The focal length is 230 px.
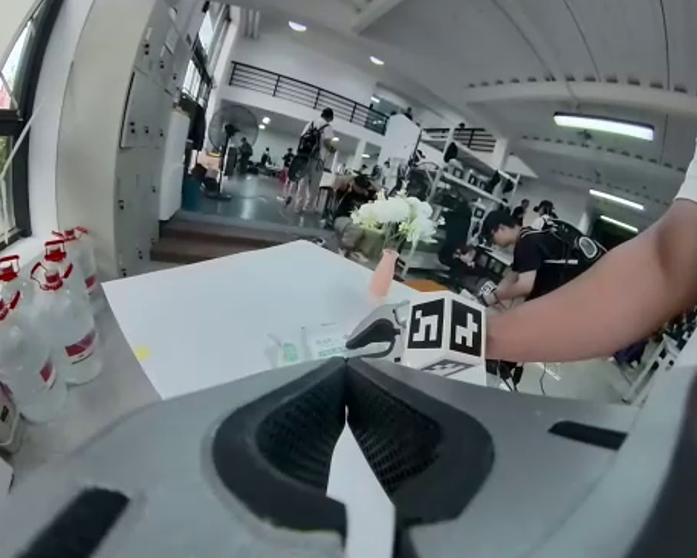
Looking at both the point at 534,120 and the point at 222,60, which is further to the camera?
the point at 222,60

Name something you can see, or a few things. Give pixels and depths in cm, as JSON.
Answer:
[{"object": "pack", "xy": [309, 347], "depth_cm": 36.5}]

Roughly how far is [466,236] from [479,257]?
1.150 feet

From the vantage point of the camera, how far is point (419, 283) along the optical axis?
2188 millimetres

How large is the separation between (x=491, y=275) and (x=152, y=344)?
3618 millimetres

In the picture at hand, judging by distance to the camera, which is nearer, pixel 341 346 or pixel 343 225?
pixel 341 346

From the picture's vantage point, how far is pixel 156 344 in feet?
0.977

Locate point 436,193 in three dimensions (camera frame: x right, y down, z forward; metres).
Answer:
(1.191, -1.124, 2.843)

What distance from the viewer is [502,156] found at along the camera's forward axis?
3.432m

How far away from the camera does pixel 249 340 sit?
0.383 meters

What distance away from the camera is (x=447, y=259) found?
10.004 ft

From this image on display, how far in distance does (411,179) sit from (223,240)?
2.491 meters

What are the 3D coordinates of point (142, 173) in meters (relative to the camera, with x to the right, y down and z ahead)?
(-1.423, -0.677, 1.150)

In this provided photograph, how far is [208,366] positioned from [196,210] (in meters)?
2.869

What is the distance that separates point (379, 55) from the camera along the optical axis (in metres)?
2.081

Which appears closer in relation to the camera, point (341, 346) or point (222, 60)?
point (341, 346)

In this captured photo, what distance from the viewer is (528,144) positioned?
123.59 inches

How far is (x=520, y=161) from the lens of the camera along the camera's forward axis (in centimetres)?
365.5
